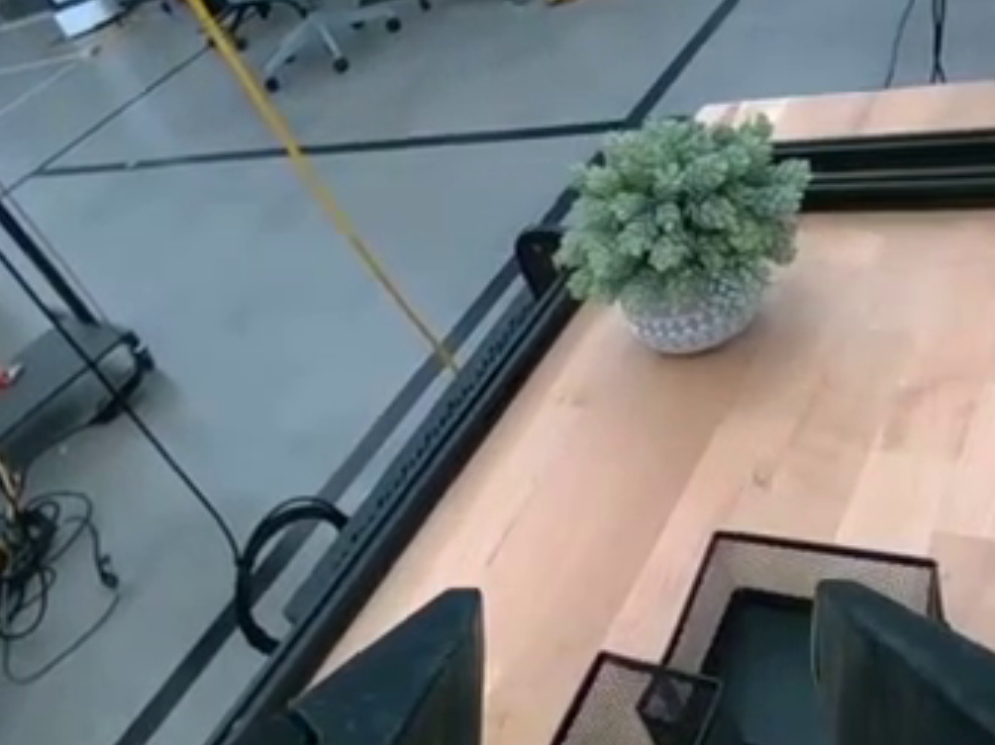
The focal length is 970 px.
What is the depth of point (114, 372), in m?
2.79
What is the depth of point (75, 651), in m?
2.05
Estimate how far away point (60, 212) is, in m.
4.33
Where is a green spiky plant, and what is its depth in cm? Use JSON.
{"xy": [684, 212], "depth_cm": 56.9}
